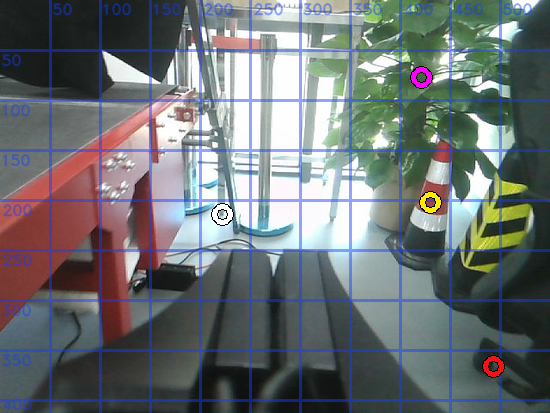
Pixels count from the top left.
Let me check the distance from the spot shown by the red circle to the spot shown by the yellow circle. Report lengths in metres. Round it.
0.7 metres

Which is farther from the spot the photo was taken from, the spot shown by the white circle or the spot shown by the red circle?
the spot shown by the white circle

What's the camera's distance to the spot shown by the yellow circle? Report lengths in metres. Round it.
1.7 metres

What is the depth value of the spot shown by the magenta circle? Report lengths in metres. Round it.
1.6 metres

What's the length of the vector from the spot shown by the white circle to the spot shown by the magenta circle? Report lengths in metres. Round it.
1.1 metres

